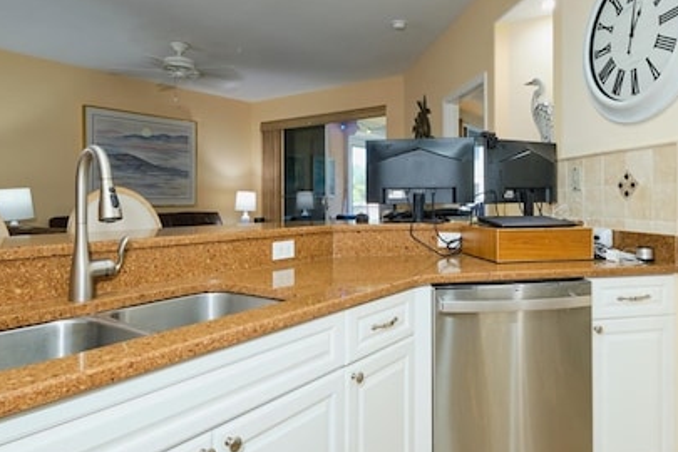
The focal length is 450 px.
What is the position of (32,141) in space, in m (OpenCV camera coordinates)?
(-3.25, -0.92, 5.30)

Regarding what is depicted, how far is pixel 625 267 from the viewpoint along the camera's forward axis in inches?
61.3

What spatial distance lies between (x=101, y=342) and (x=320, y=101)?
5.60m

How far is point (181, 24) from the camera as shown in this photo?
4.13 metres

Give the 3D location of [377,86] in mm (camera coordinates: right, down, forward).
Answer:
(527, -1811, 5753)

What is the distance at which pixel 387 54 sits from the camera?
4710mm

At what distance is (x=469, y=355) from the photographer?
4.94ft

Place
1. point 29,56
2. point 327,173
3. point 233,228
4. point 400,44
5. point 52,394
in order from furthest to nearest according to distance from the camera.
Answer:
point 327,173, point 29,56, point 400,44, point 233,228, point 52,394

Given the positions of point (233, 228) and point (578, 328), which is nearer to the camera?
point (578, 328)

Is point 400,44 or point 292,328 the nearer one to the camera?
point 292,328

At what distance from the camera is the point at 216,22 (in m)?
4.05

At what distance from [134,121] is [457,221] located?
509 centimetres

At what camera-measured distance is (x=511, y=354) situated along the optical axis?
1508 mm

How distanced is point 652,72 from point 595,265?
2.67 feet

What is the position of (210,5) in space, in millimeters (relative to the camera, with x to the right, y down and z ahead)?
(-998, -1757, 3694)

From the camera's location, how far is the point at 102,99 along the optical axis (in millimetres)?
5823

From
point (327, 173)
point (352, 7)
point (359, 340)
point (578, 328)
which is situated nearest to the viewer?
point (359, 340)

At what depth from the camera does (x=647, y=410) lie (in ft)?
5.13

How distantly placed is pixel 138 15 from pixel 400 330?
3.83 meters

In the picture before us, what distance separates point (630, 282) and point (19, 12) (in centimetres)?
489

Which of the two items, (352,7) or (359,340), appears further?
(352,7)

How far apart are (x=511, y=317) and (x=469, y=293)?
0.56 feet

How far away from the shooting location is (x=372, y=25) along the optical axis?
3.93 metres
